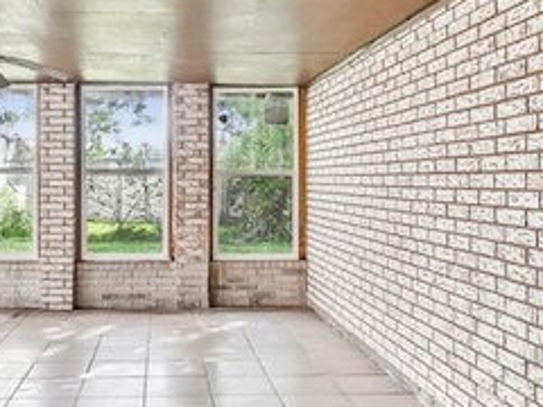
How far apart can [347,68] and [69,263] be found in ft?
11.4

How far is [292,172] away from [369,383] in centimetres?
328

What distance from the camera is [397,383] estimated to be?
16.4 feet

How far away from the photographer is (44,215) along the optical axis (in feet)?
23.8

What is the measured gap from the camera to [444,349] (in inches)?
169

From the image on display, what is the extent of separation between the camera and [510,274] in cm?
351

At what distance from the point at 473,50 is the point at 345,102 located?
8.14 ft

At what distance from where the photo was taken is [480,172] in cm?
380

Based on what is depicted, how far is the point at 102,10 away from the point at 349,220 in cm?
302

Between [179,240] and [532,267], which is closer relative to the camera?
[532,267]

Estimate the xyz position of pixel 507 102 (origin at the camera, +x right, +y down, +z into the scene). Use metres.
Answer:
(1.09, -0.48, 3.51)

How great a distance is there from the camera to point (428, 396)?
4.51 metres

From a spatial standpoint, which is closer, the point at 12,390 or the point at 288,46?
the point at 12,390

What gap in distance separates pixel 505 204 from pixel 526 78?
600 mm

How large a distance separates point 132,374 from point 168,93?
138 inches

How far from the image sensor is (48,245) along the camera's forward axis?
23.8 ft

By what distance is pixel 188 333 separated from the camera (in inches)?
251

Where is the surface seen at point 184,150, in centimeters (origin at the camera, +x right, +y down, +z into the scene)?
(-96, -58, 756)

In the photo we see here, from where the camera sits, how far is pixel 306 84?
7.65m

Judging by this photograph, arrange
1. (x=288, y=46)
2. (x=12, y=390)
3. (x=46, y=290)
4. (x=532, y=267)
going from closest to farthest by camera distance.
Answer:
(x=532, y=267)
(x=12, y=390)
(x=288, y=46)
(x=46, y=290)

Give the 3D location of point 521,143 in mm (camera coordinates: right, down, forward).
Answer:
(1107, -278, 3392)

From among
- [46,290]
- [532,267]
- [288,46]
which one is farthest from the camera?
[46,290]

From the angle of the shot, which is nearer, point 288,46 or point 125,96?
point 288,46
